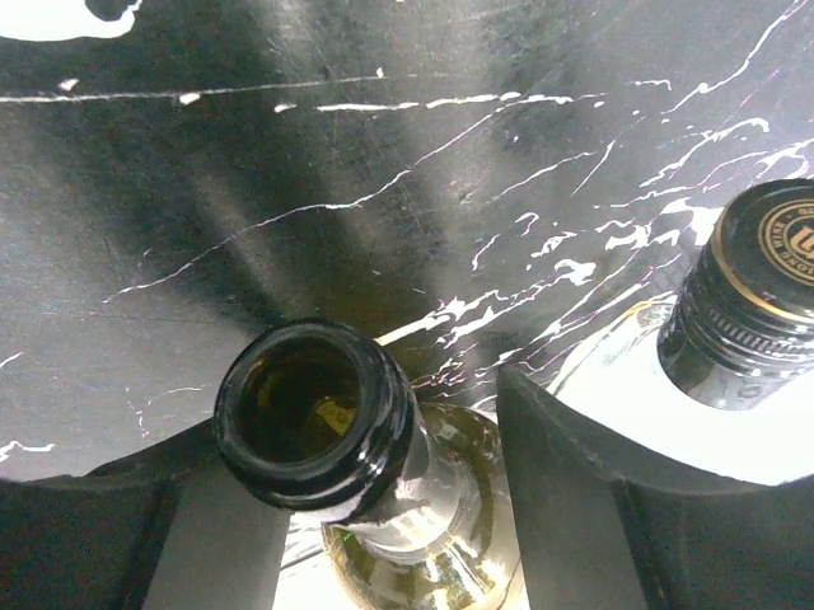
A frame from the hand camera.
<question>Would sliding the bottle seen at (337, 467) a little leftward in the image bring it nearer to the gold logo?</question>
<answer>no</answer>
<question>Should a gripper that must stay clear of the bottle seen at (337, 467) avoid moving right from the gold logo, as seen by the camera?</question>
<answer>no</answer>
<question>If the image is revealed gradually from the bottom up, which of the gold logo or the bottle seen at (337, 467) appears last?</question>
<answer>the gold logo</answer>
